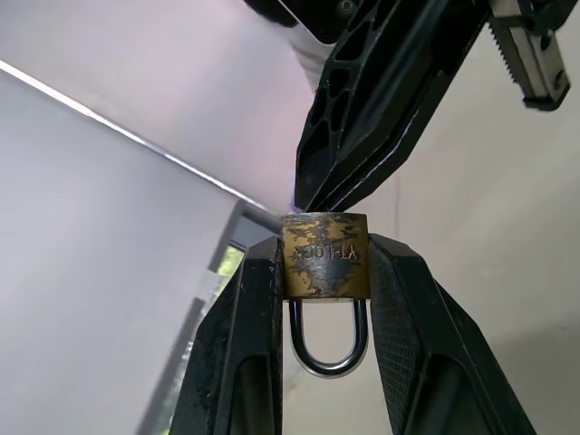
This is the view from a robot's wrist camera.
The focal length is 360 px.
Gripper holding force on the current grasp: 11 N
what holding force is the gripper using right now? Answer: The gripper is holding with 11 N of force.
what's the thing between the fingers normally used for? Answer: It's normally used to lock things shut, such as a gate, locker or chain.
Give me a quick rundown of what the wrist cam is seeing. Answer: Two dark gripper fingers are holding a worn brass-coloured padlock with its shackle pointing down in the image. Another black gripper-like part reaches in from the top, with a toothed metal piece at the upper right. The background is mostly plain pale surfaces, with a bit of green visible through a gap on the left.
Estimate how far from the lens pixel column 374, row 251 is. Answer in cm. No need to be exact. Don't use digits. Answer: Nine centimetres
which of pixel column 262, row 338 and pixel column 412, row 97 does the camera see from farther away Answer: Pixel column 412, row 97
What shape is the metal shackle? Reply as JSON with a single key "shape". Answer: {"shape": "U-shaped"}
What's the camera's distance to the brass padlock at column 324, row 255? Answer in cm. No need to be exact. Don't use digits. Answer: Ten centimetres
